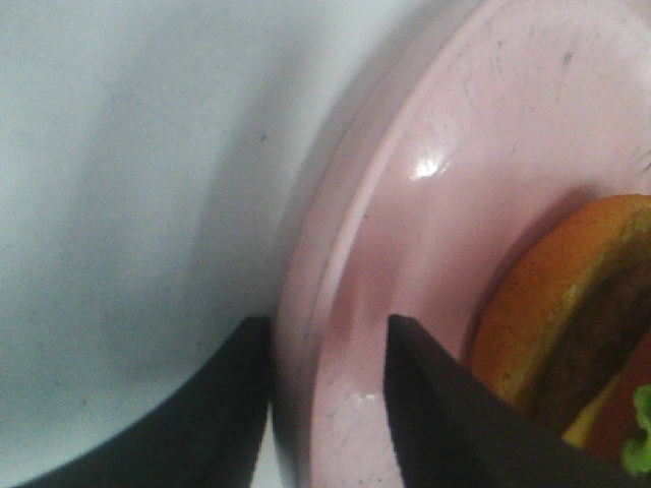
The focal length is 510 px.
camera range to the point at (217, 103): 10.5 centimeters
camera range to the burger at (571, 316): 13.8 centimeters
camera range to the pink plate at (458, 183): 13.5 centimeters
